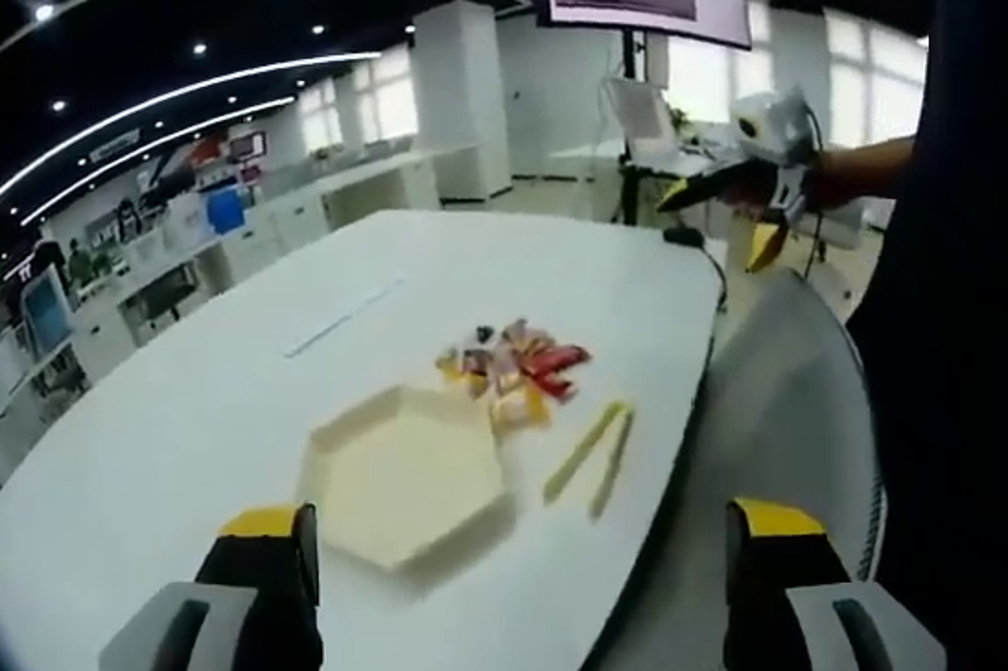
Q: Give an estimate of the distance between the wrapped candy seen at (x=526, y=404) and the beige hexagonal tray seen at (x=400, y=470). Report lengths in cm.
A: 15.1
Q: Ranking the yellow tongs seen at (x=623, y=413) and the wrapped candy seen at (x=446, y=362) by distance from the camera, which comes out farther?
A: wrapped candy
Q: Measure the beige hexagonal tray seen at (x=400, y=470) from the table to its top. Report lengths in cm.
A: 2.4
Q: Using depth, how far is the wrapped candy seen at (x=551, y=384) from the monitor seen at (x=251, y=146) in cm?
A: 561.3
